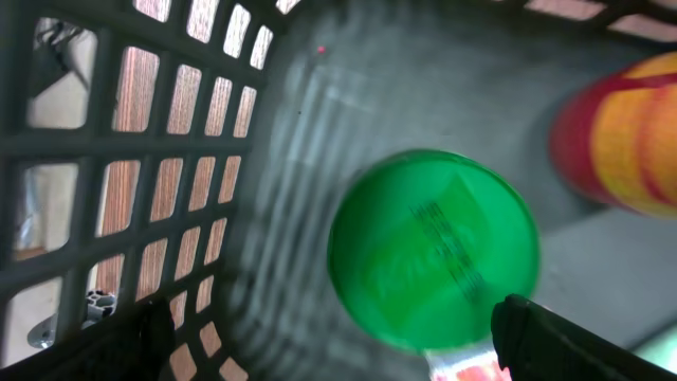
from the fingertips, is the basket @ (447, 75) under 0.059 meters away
no
